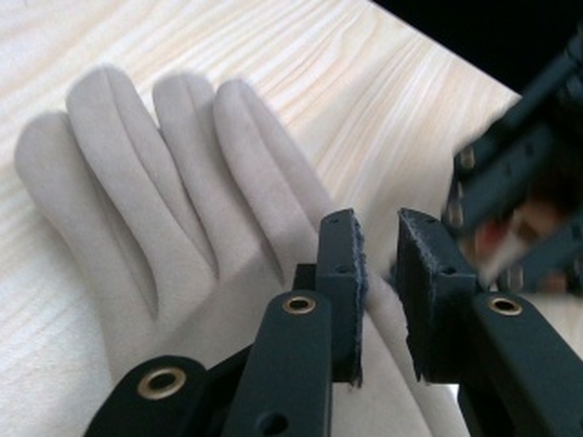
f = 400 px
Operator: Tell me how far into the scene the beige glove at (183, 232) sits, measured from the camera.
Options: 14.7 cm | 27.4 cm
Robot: 14.7 cm
